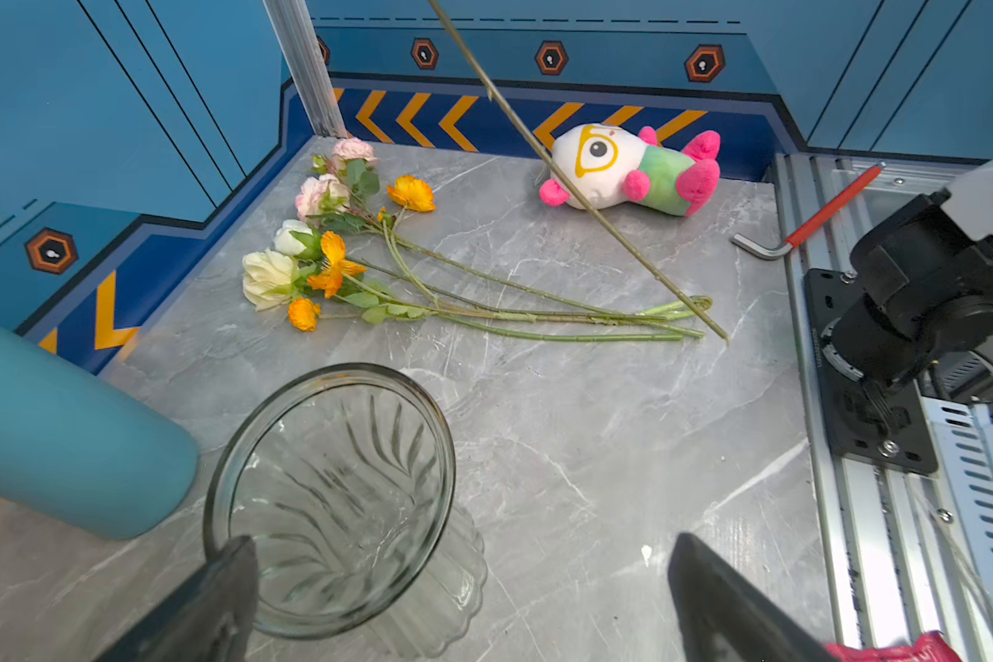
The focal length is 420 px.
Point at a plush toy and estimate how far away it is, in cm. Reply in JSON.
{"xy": [616, 165], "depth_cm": 49.7}
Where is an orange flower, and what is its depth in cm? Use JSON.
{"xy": [326, 281], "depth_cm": 46.1}
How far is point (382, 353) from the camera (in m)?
0.463
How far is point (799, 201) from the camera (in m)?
0.530
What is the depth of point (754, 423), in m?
0.376
